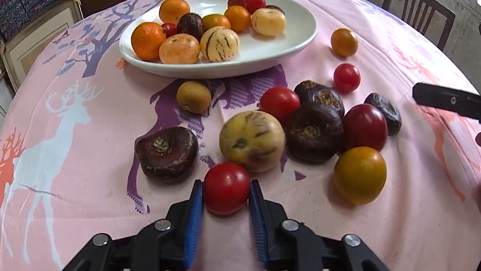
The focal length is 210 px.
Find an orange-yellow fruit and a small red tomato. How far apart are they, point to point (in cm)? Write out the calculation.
Orange-yellow fruit: pixel (360, 175), depth: about 9.9 cm
Small red tomato: pixel (226, 188), depth: about 10.9 cm
Offset across the image: about 7.7 cm
Depth offset = 10.9 - 9.9 = 1.0 cm
Total distance = sqrt(offset across the image^2 + depth offset^2) = sqrt(7.7^2 + 1.0^2) = 7.8 cm
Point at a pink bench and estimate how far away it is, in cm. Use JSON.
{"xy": [77, 170], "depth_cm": 14.8}
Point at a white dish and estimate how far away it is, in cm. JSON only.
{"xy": [296, 47], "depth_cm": 16.8}
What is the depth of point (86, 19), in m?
0.43
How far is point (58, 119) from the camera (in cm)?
18.9
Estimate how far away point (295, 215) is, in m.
0.12
